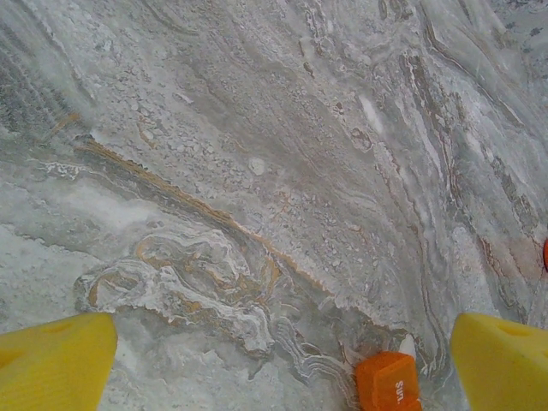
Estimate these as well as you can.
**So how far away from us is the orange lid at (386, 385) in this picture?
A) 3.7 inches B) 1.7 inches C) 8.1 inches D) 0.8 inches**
C)

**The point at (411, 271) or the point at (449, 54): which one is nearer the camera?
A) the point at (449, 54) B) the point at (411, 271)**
B)

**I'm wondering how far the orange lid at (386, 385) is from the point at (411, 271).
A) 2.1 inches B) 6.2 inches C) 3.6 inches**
C)

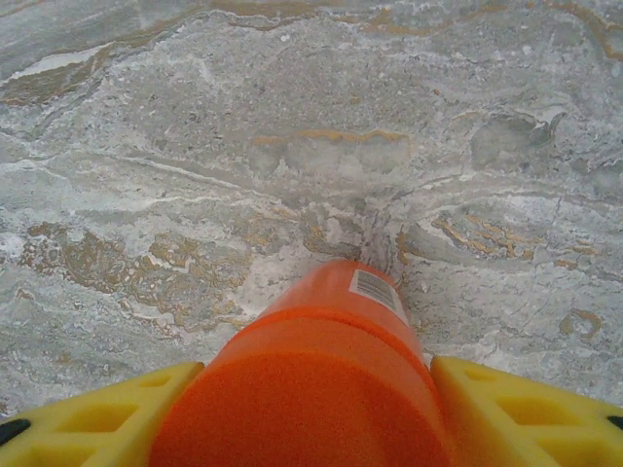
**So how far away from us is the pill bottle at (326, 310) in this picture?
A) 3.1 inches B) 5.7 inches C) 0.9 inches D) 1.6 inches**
A)

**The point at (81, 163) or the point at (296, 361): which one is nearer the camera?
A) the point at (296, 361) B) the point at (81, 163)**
A)

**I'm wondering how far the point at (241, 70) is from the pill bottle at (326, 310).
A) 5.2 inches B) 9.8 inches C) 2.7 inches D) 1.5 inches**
A)

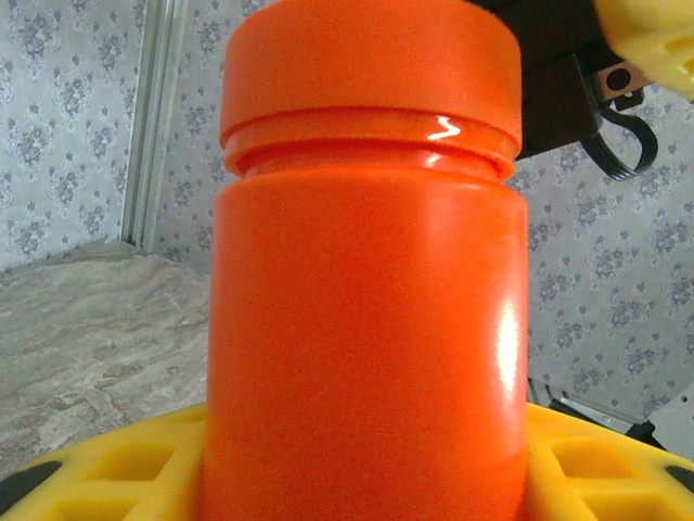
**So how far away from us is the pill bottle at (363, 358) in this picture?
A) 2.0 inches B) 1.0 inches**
A)

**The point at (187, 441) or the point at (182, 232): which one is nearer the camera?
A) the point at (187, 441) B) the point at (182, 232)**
A)

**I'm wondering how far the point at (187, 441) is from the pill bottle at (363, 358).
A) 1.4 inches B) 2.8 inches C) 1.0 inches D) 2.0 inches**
A)

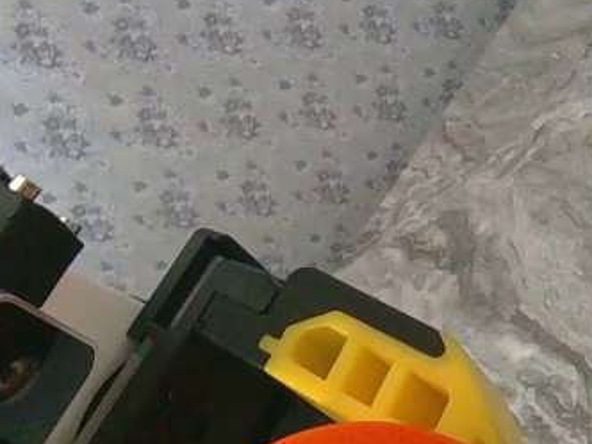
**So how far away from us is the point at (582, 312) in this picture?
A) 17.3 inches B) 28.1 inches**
A)

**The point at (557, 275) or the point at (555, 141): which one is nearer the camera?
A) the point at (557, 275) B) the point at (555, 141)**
A)

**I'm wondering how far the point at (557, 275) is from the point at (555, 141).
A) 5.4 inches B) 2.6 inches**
A)

